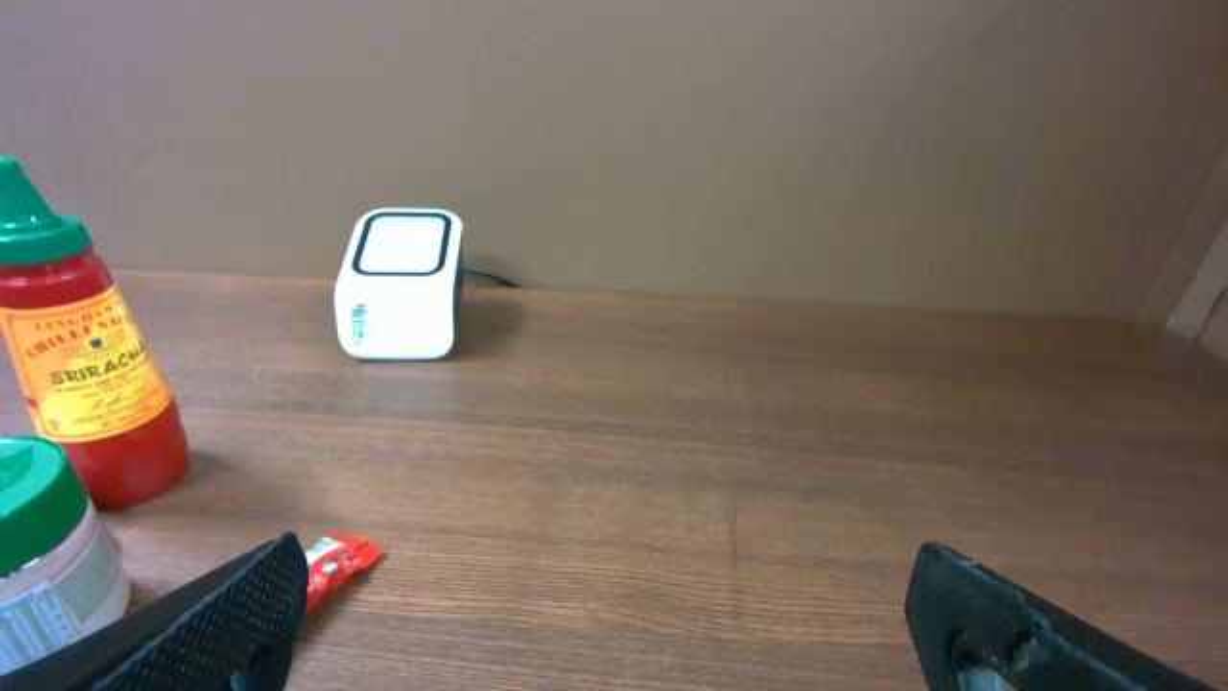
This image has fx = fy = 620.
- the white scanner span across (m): 0.095
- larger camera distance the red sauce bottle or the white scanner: white scanner
